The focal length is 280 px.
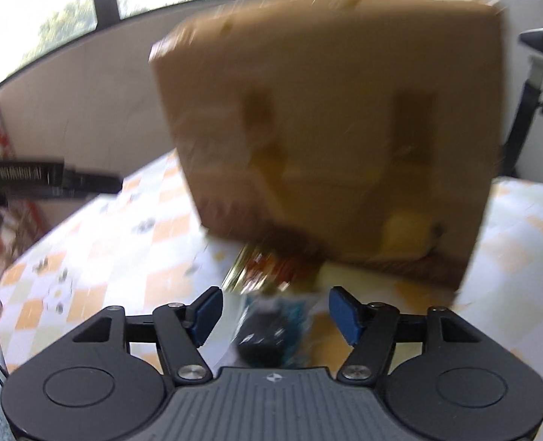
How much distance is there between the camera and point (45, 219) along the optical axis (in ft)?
3.239

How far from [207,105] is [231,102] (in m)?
0.025

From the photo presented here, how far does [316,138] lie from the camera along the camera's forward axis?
18.5 cm

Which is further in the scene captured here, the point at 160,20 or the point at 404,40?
the point at 160,20

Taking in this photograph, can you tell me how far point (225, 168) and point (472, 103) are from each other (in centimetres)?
20.1

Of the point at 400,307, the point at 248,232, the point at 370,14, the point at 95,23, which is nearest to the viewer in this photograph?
the point at 370,14

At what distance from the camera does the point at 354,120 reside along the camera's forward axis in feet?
0.536

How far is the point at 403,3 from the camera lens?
10.2 centimetres

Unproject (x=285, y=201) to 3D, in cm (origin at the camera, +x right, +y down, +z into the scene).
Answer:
(1.1, -1.6, 23.6)

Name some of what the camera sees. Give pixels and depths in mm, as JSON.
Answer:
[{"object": "cloth", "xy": [107, 260], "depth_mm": 322}]

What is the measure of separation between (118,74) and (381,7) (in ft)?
3.679

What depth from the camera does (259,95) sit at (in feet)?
0.605

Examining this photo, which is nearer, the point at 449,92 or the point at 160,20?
the point at 449,92

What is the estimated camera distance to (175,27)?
873 millimetres

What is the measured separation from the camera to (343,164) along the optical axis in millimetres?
186

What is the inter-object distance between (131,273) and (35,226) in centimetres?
104.4

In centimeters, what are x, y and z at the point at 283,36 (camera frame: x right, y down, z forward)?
(0.7, -11.3, 14.6)

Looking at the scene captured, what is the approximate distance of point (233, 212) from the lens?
28.0cm
